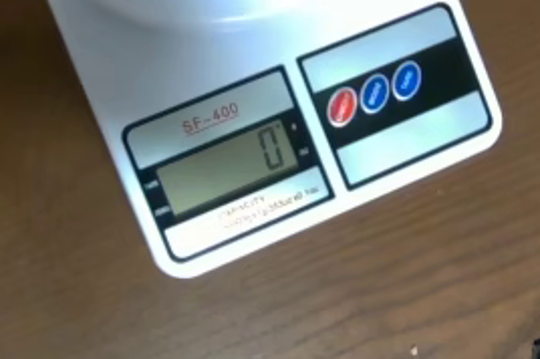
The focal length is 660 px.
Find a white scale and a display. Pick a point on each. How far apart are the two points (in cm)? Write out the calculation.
White scale: at (285, 83), depth ≈ 25.3 cm
Display: at (254, 156), depth ≈ 25.0 cm
Gap across the image ≈ 3.0 cm
Depth gap = 25.3 − 25.0 = 0.3 cm
Distance = √(gap across the image² + depth gap²) = √(3.0² + 0.3²) = 3.0 cm
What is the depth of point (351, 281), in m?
0.27
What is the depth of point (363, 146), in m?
0.26
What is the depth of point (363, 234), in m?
0.27
